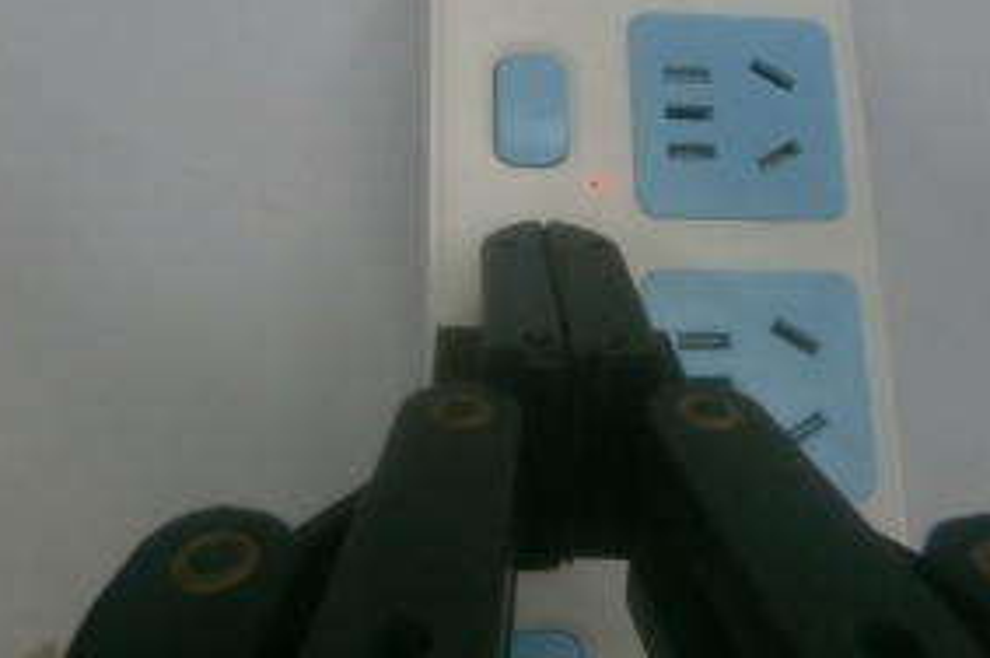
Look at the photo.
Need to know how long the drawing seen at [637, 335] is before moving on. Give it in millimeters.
I can't answer that: there isn't a drawing in the photo.
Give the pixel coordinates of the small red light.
[596, 187]
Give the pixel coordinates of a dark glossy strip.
I can't find the dark glossy strip in this picture.
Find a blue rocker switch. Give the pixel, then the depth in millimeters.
[529, 106], 120 mm
